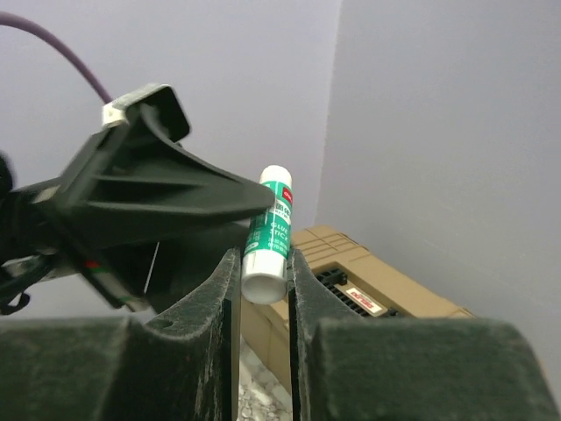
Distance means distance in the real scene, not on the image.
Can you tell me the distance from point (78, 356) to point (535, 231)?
0.602 m

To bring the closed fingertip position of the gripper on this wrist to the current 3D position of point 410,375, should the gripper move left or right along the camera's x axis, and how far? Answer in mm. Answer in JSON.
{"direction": "right", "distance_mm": 17}

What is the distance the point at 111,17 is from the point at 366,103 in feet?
1.567

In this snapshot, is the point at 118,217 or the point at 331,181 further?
the point at 331,181

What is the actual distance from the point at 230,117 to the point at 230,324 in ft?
2.044

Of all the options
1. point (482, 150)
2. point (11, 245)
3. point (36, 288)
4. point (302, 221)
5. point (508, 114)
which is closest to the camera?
point (11, 245)

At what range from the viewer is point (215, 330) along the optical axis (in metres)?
0.080

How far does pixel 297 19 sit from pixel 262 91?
15.3 centimetres

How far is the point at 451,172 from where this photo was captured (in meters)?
0.586

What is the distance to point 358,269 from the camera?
57.6 centimetres

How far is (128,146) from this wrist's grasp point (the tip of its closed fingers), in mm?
97

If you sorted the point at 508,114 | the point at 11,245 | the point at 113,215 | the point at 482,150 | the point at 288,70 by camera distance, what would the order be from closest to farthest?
1. the point at 113,215
2. the point at 11,245
3. the point at 508,114
4. the point at 482,150
5. the point at 288,70

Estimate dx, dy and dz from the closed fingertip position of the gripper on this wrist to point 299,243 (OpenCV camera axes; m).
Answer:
(0.036, 0.036, 0.486)

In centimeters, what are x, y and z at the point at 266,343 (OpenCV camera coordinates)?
(-3.0, 23.1, 60.8)

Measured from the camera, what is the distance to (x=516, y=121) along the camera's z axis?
1.614ft

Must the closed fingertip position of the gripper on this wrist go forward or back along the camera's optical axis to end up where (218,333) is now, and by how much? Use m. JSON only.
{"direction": "back", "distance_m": 0.066}

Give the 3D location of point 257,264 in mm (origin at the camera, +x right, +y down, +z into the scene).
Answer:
(-10, 20, 131)

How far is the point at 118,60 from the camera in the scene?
0.533 meters

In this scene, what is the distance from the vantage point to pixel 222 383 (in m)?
0.088

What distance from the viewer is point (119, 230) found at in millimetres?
138

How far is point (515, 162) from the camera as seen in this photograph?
0.502 meters

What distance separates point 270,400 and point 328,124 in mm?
588

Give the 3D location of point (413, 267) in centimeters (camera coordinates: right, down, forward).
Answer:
(26.2, 10.9, 68.9)

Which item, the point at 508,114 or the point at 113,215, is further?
the point at 508,114

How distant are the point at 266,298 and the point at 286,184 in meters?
0.063

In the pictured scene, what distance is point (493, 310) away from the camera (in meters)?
0.564

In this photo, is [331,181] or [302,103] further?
[331,181]
